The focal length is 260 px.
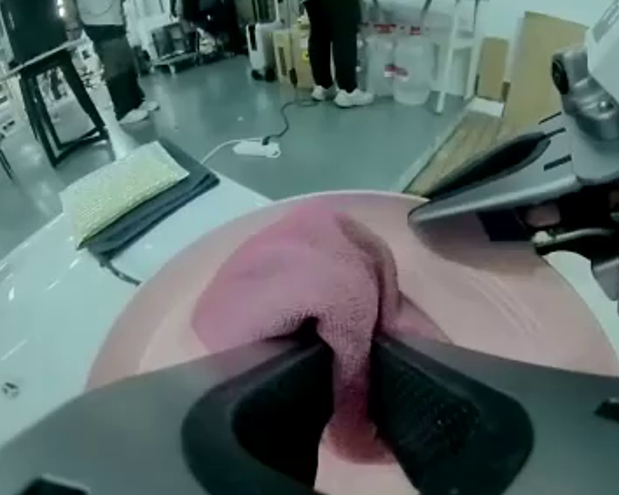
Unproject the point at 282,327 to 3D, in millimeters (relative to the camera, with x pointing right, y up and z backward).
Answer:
(-10, -29, -97)

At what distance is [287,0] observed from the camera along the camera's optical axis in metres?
1.856

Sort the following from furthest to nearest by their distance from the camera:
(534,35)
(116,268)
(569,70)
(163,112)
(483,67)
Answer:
(163,112)
(483,67)
(534,35)
(116,268)
(569,70)

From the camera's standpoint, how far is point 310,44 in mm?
1532

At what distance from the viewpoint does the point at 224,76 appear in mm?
2538

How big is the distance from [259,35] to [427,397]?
2.666 m

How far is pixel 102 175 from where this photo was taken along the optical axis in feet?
0.832

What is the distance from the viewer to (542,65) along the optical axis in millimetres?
1188

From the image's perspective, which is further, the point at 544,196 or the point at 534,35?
the point at 534,35

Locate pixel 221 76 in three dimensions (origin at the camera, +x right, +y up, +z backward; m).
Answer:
(-1.038, 1.858, -2.545)

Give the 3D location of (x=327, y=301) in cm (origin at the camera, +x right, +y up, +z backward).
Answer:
(0.6, -2.0, -9.6)

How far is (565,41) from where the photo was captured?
97.2cm

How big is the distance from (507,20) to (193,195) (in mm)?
2391

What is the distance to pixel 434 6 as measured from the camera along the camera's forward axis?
4.060ft

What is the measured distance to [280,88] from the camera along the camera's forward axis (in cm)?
200.5

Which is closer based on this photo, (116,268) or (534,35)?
(116,268)

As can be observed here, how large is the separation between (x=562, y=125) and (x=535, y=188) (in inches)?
2.27

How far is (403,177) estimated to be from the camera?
3.533 feet

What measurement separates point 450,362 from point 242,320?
0.078 metres

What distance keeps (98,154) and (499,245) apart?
7.335 ft

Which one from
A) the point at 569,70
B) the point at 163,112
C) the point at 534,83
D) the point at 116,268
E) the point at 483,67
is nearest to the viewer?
the point at 569,70

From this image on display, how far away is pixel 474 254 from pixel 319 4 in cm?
191.3

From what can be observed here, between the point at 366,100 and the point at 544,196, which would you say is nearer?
the point at 544,196
